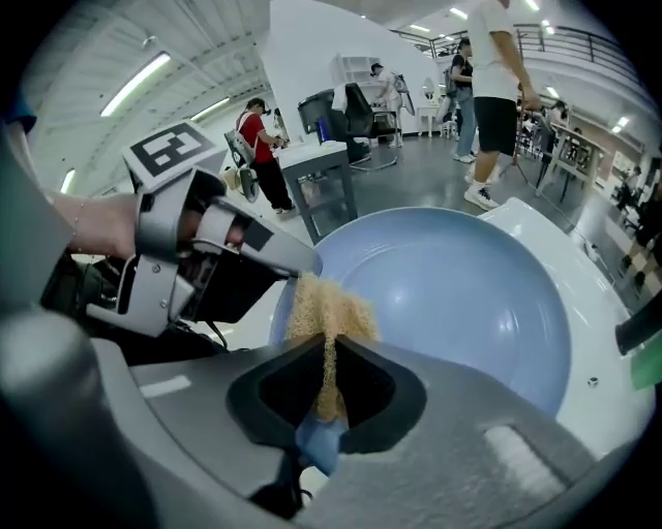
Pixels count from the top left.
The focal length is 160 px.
(1) Is a tan sponge visible? Answer in JSON.
Solution: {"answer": true}
(2) Between the spot at pixel (329, 308) and the spot at pixel (459, 194), which is further from where the shot was taken? Answer in JSON.
Solution: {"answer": "spot at pixel (459, 194)"}
(3) Tell me which of the spot at pixel (401, 223) and the spot at pixel (238, 126) sits nearer to the lens. Answer in JSON.
Solution: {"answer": "spot at pixel (401, 223)"}
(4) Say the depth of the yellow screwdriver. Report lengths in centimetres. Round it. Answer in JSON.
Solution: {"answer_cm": null}
